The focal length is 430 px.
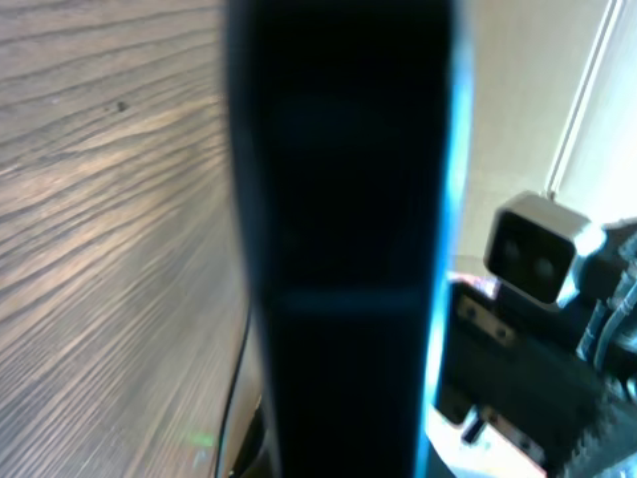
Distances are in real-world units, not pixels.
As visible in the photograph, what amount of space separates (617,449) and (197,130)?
0.833 feet

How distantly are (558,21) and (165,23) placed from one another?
0.738 metres

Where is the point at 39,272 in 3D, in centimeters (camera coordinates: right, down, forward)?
(-9.2, 1.1, 15.1)

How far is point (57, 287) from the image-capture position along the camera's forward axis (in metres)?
0.161

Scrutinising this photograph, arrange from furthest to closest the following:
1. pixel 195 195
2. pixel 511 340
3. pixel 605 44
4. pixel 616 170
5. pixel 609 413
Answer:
1. pixel 616 170
2. pixel 605 44
3. pixel 195 195
4. pixel 511 340
5. pixel 609 413

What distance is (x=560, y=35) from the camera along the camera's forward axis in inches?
27.58

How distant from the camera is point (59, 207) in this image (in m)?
0.155

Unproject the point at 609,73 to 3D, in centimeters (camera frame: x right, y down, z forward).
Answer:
(51.3, -29.2, 71.0)

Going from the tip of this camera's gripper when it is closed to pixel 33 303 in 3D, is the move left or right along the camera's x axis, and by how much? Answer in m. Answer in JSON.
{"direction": "left", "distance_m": 0.102}

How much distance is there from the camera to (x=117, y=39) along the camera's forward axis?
0.171 m

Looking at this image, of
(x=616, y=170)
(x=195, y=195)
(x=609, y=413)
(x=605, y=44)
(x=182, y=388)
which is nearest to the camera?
(x=609, y=413)

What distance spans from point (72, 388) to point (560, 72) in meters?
0.840

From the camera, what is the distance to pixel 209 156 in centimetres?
26.8

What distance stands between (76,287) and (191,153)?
10.1 cm

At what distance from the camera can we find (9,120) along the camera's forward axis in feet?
0.432

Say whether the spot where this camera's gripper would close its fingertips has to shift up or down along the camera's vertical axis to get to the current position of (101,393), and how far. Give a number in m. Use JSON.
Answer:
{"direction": "down", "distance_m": 0.034}

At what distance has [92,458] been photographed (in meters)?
0.197

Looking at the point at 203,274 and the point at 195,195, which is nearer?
the point at 195,195

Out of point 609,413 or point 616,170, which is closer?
point 609,413

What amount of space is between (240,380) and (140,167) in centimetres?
27.0

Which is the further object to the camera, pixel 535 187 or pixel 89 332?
pixel 535 187

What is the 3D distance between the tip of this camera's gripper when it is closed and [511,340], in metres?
0.149

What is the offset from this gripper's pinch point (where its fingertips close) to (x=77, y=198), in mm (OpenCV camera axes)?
(-94, -49, 68)

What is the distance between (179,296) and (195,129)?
0.095m

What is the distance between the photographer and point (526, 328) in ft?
0.698

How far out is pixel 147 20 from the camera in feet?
0.614

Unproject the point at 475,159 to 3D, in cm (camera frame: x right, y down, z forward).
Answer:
(31.3, -15.7, 83.1)
